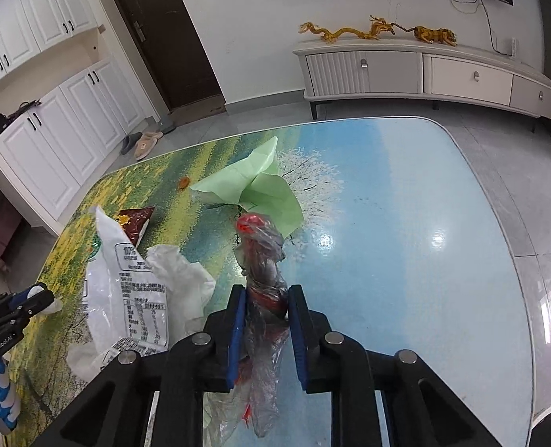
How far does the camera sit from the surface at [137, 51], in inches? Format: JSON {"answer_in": 67.2}
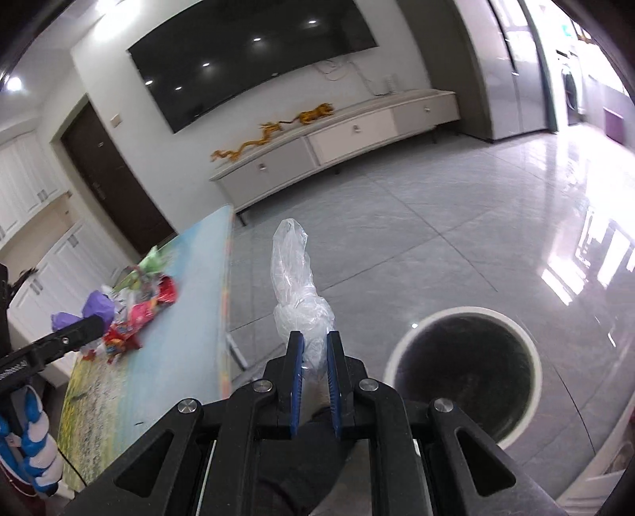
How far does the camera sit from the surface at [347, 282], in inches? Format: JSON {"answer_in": 34.8}
